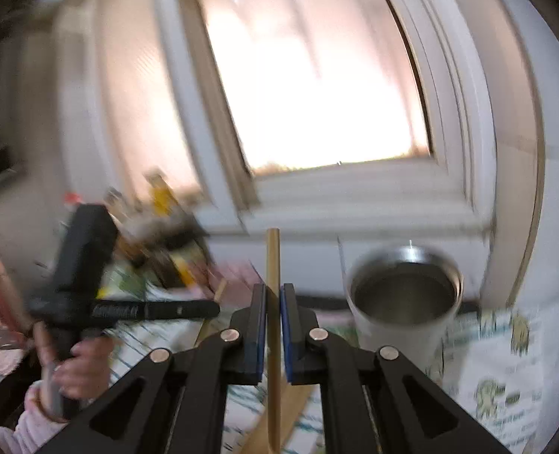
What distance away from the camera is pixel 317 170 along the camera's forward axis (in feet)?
1.107

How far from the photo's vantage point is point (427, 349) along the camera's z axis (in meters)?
0.125

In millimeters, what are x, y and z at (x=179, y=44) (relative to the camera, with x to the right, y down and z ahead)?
(-150, -281, 241)

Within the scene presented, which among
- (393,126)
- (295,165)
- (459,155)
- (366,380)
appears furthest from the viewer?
(295,165)

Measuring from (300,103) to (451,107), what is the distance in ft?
0.734

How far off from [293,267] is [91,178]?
627 millimetres

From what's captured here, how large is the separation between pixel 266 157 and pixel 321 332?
35.4 centimetres

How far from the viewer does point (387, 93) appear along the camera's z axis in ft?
0.838

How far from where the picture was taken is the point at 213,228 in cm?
39.0

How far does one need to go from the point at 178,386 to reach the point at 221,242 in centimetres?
33.5

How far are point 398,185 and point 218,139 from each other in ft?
0.867

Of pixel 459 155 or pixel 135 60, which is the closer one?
pixel 459 155

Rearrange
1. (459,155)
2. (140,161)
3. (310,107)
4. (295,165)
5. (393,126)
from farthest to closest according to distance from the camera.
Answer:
(140,161)
(295,165)
(310,107)
(393,126)
(459,155)

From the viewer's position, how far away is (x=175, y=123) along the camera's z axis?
361 millimetres

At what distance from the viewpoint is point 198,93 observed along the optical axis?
0.274 metres

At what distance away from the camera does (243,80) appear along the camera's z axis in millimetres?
336

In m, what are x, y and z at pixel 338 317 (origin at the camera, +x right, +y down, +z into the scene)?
(0.073, 0.110, 0.258)

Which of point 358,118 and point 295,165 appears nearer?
point 358,118

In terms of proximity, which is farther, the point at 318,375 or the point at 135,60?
the point at 135,60

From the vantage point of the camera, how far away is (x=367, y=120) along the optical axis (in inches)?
11.38

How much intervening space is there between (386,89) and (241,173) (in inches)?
11.05

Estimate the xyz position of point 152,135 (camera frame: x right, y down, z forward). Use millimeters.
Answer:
(-268, -196, 406)

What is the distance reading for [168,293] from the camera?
333 millimetres
